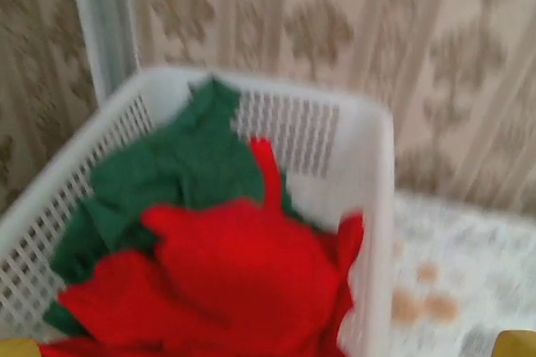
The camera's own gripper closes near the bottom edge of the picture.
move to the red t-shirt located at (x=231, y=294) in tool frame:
1.8 centimetres left / 11.0 centimetres down / 15.5 centimetres forward
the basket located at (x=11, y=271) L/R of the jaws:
left
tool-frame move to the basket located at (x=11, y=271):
17.1 centimetres left / 11.3 centimetres down / 18.2 centimetres forward
